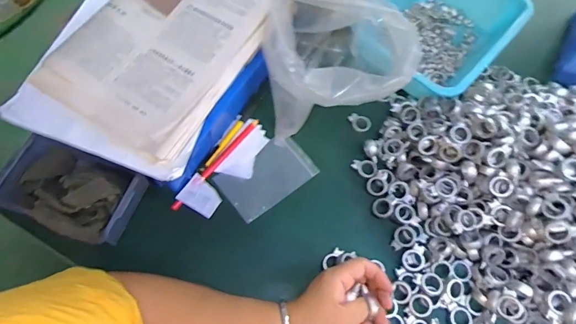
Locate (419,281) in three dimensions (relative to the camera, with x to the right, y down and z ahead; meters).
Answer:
(0.159, 0.145, 0.444)

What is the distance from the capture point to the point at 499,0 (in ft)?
1.99

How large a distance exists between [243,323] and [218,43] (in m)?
0.32

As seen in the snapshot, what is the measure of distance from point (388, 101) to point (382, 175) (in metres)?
0.13

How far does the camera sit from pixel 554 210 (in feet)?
1.42

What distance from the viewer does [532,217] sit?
43.9 centimetres

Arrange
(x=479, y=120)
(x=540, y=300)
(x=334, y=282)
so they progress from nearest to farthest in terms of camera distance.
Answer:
(x=334, y=282)
(x=540, y=300)
(x=479, y=120)

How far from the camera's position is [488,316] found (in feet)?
1.41

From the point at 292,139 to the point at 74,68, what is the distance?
286 millimetres

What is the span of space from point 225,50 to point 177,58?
0.193ft

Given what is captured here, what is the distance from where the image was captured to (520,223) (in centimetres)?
44.6

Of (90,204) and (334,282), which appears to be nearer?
(334,282)

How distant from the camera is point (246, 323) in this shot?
38.5cm

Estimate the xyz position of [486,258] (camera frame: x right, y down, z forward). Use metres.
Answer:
(0.245, 0.119, 0.453)

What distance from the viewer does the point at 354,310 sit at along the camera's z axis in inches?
14.66

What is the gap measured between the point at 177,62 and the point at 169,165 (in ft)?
0.42

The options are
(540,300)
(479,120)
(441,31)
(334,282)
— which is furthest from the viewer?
(441,31)

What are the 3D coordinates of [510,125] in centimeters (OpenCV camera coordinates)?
(28.4, -4.6, 46.9)

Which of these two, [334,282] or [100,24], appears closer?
[334,282]

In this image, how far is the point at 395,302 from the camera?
42.7 centimetres

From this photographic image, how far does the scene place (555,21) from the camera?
0.68 meters

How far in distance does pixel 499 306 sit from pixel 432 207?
13.3 centimetres
